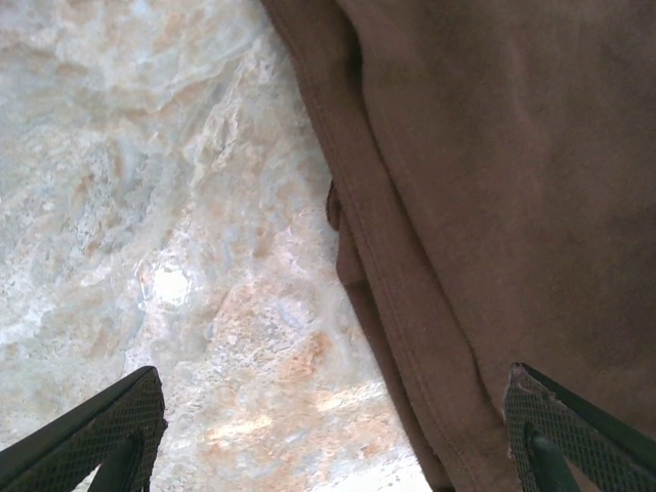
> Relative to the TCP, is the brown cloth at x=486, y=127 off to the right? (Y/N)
Y
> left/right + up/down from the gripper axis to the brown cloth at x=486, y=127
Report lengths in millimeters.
right: 75mm, then up: 38mm
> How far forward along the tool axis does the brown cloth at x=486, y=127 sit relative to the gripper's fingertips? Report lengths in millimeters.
approx. 130mm
